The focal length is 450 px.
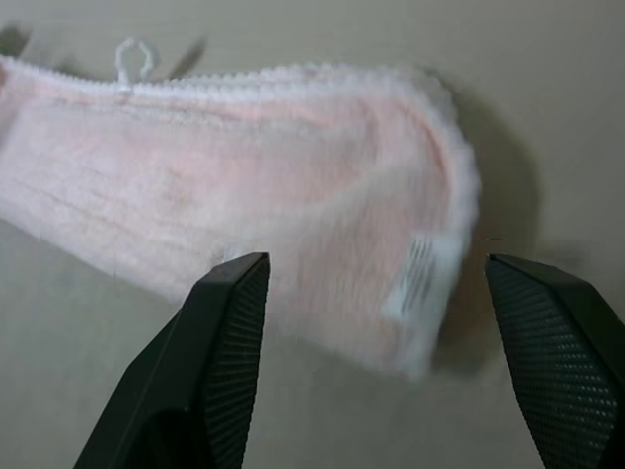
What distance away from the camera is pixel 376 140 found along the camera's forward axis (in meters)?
0.144

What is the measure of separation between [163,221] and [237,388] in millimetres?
131

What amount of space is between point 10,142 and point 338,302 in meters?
0.273

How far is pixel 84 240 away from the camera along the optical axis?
0.221 m

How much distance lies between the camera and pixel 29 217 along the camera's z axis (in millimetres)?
253

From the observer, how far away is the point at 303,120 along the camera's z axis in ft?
0.541

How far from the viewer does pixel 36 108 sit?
0.292 meters

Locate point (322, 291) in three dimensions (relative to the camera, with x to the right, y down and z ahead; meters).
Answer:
(0.003, 0.017, 0.134)

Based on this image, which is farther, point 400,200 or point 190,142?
point 190,142

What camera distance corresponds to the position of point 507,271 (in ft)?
0.297

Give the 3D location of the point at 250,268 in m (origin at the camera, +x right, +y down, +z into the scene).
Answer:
(-0.012, 0.007, 0.087)

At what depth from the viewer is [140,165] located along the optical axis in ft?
0.690

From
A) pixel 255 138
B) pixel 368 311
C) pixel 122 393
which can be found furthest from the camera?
pixel 255 138

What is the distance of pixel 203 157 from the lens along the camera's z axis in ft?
0.615

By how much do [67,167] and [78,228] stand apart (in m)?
0.042

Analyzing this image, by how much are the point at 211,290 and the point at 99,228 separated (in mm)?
163

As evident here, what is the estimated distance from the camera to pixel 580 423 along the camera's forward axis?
0.215ft

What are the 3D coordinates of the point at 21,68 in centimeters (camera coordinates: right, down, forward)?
(-21.0, -12.0, 32.4)

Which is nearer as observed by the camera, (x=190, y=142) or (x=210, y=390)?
(x=210, y=390)

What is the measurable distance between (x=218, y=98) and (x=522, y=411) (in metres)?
0.168

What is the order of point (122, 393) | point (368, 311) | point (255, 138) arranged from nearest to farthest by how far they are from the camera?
1. point (122, 393)
2. point (368, 311)
3. point (255, 138)

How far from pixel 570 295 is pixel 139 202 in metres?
0.176

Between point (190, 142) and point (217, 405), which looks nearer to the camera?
point (217, 405)
